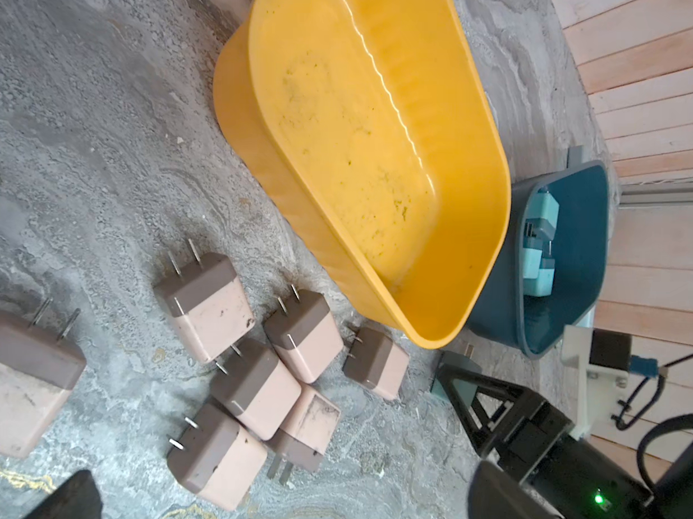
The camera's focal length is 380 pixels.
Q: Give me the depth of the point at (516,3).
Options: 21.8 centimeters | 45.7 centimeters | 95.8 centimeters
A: 45.7 centimeters
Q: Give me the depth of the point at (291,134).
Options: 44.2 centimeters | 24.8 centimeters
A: 24.8 centimeters
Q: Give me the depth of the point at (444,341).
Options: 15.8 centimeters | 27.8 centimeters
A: 27.8 centimeters
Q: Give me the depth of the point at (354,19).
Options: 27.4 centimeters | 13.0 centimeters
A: 27.4 centimeters
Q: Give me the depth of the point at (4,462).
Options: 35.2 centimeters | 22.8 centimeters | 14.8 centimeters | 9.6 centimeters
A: 14.8 centimeters
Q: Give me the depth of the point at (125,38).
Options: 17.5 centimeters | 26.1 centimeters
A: 17.5 centimeters
